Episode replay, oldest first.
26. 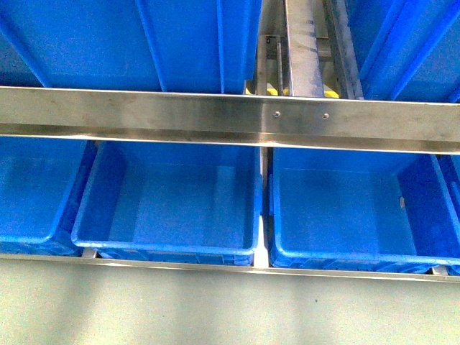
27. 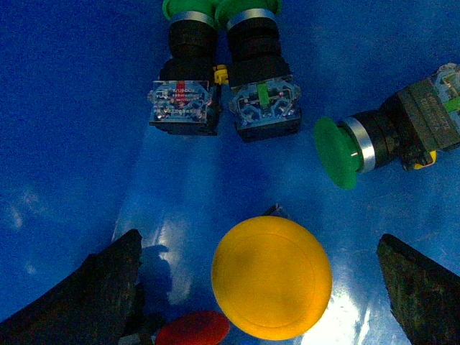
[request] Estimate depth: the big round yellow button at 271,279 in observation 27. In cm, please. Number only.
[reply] 8.8
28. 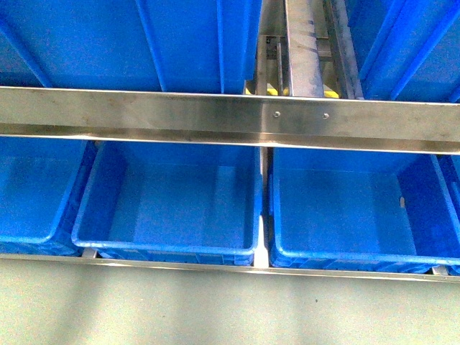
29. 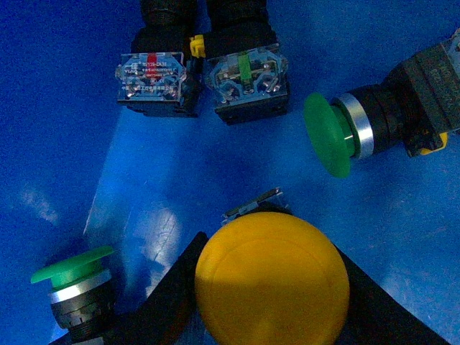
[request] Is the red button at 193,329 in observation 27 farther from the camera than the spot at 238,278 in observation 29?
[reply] yep
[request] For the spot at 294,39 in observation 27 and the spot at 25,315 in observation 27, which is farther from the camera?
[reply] spot at 294,39 in observation 27
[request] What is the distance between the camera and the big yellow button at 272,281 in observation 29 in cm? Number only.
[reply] 7.2
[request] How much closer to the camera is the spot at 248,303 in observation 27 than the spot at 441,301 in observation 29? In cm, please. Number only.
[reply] 3.6
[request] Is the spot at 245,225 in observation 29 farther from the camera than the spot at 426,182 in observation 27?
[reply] nope
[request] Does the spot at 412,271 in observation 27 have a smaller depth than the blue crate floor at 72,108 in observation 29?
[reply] yep
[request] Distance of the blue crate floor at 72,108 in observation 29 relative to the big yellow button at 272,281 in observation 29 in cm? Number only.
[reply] 12.2
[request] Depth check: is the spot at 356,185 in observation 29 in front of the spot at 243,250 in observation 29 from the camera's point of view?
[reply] nope
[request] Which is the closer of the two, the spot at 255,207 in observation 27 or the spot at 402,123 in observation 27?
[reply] spot at 402,123 in observation 27
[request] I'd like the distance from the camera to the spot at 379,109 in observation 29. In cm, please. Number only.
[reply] 10.8
